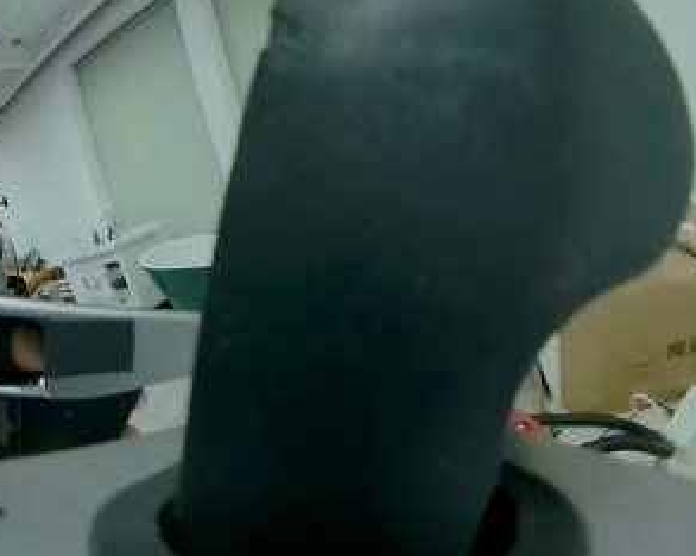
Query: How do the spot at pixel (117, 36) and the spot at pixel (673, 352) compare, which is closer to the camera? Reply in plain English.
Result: I'd say the spot at pixel (673, 352).
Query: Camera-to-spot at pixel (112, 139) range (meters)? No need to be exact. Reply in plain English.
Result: Somewhere near 2.7 m.
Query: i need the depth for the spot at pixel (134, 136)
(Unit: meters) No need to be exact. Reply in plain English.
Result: Somewhere near 2.6 m.
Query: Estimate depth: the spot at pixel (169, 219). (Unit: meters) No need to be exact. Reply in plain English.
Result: It's roughly 2.9 m from the lens.
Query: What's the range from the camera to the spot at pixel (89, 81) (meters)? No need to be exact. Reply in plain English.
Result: It's about 2.6 m away.
